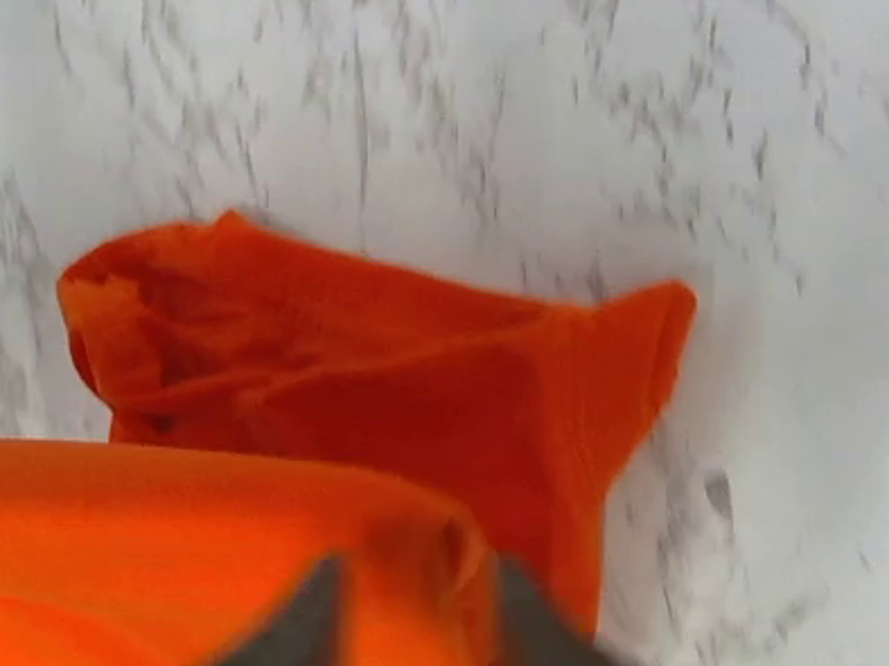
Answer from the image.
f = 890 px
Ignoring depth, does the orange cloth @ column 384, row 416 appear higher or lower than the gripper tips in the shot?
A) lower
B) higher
B

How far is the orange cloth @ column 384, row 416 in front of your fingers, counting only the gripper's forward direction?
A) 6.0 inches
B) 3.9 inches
B

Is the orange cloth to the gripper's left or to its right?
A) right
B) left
B

